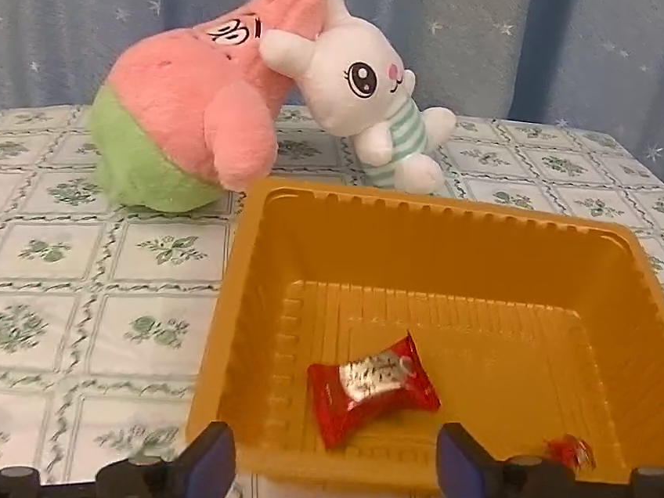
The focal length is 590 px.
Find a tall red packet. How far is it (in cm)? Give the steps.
Position in the image: (351, 392)
Edges: (314, 409), (423, 369)
Span in the image = sqrt((423 - 314)^2 + (409 - 369)^2) = 116 px
Physical span ≈ 6.3 cm
Distance from the camera = focal length * physical span / span in the image = 590 * 6.3 / 116 = 32.0 cm
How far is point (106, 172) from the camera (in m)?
0.44
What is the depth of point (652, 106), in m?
0.72
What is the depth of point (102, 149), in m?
0.42
